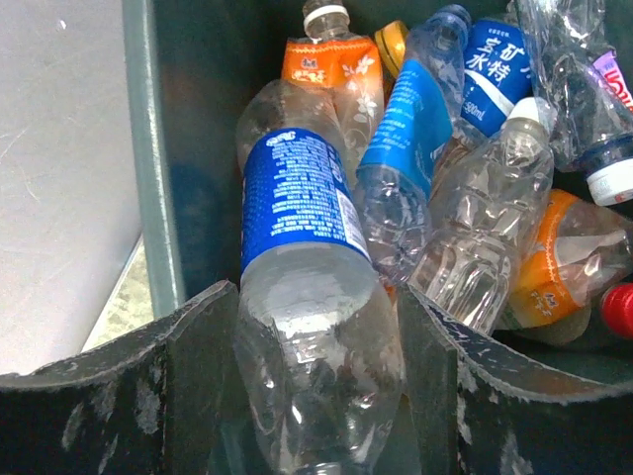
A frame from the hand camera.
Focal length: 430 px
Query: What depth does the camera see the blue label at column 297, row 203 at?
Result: 17 centimeters.
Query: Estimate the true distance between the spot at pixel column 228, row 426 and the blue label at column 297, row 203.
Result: 8 centimeters.
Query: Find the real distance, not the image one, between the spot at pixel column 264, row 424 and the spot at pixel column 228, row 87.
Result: 17 centimeters.
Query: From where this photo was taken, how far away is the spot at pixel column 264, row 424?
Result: 13 centimeters.
